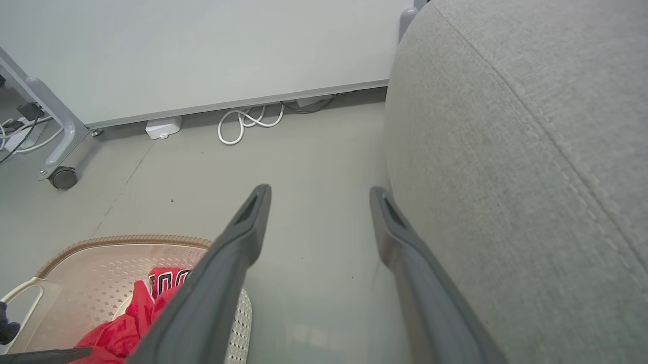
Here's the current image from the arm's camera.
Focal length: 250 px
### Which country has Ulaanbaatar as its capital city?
Ulaanbaatar is the capital city of Mongolia.

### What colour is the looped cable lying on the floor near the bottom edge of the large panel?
The looped cable is white.

### What depth would a depth sensor at the camera report for the small white box at 163,128? Report lengths in inches.
29.3 inches.

### Please tell me whether the seat at 507,151 or pixel 277,132 is farther from the camera.
Pixel 277,132.

### From this vantage point, how far off is the basket at 126,238? Report lengths in inches.
13.0 inches.

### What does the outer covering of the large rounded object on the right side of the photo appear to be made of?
It appears to be covered in woven fabric.

### Can you measure the seat at 507,151 to the small white box at 163,128? Report lengths in inches.
33.8 inches.

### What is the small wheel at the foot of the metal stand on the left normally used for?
Rolling the stand across the floor

